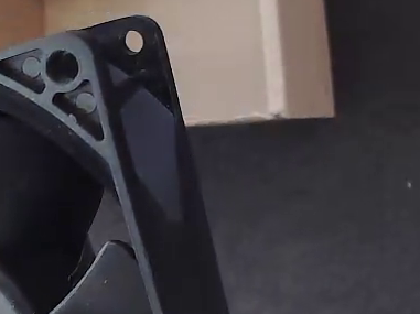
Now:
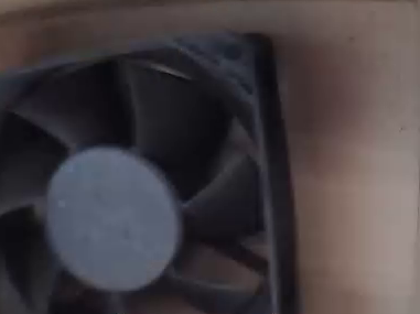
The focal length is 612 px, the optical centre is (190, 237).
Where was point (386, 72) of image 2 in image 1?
out of view
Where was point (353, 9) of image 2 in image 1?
out of view
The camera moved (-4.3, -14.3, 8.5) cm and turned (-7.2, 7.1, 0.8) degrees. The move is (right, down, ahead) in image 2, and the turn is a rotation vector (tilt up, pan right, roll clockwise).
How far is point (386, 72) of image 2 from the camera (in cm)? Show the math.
In image 1: out of view, so can't triangulate
Depth by eye ~ 16.2 cm
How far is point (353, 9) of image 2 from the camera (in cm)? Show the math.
In image 1: out of view, so can't triangulate
Depth by eye ~ 15.9 cm
